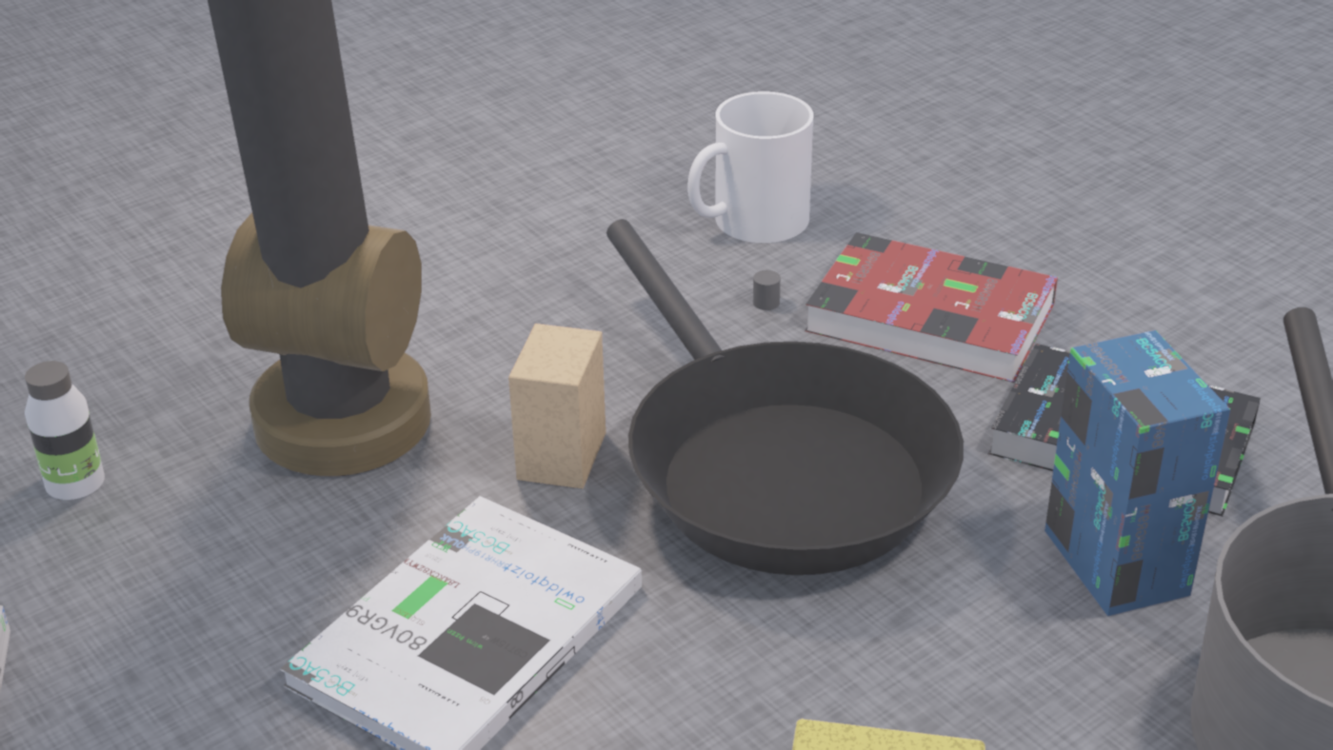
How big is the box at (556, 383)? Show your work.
Actual size ~ 11.5 cm
Edges: (554, 327), (560, 485)
Size in the image = sqrt((560 - 554)**2 + (485 - 327)**2) = 158 px
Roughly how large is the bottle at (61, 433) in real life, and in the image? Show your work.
Actual size ~ 10.5 cm
Edges: (43, 362), (79, 497)
Size in the image = sqrt((79 - 43)**2 + (497 - 362)**2) = 140 px
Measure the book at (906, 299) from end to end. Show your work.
Actual size ~ 18.0 cm
Edges: (823, 280), (1040, 330)
Size in the image = sqrt((1040 - 823)**2 + (330 - 280)**2) = 223 px
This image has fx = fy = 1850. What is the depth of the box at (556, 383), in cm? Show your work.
Distance = focal length * actual size / size in the image = 1850 * 11.5 / 158 = 134.7 cm
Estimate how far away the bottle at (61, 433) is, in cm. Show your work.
Distance = focal length * actual size / size in the image = 1850 * 10.5 / 140 = 138.8 cm
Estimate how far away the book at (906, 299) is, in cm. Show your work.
Distance = focal length * actual size / size in the image = 1850 * 18.0 / 223 = 149.3 cm
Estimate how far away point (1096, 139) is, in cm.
175.8
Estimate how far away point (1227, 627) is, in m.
1.068
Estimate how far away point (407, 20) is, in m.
1.986
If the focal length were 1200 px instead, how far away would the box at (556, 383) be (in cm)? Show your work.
Distance = focal length * actual size / size in the image = 1200 * 11.5 / 158 = 87.3 cm
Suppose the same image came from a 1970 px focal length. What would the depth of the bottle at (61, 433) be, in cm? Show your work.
Distance = focal length * actual size / size in the image = 1970 * 10.5 / 140 = 147.8 cm
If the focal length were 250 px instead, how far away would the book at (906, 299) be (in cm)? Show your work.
Distance = focal length * actual size / size in the image = 250 * 18.0 / 223 = 20.2 cm
